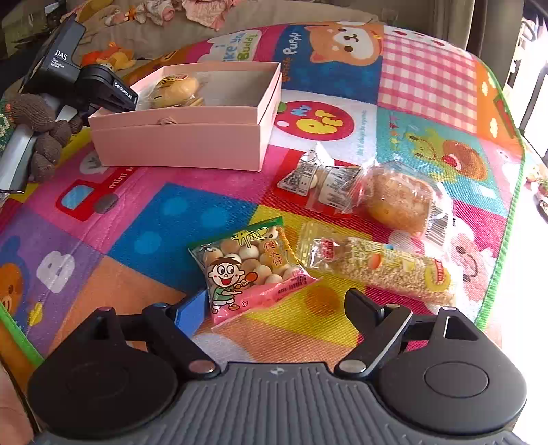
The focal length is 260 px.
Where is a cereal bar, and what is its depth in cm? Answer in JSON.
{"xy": [383, 267], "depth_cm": 15.6}
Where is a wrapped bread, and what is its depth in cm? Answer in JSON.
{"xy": [397, 205], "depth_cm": 18.1}
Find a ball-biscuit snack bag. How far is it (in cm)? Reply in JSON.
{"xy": [247, 267], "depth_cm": 13.7}
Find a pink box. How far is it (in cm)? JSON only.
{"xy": [178, 144], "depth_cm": 22.6}
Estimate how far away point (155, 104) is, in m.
0.289
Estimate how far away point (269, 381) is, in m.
0.052
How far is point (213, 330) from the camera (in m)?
0.146
